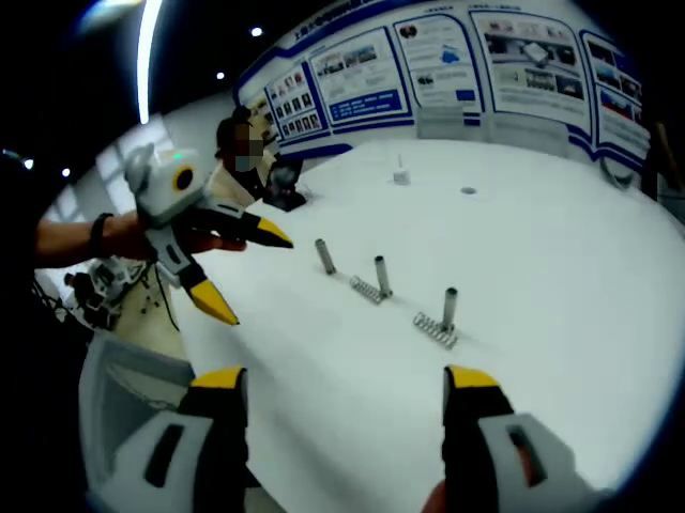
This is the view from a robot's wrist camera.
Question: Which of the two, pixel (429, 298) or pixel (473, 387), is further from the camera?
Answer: Pixel (429, 298) is farther.

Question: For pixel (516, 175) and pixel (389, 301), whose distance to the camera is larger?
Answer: Pixel (516, 175), it's more distant.

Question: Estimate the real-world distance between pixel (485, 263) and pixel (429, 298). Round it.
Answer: roughly 10 cm

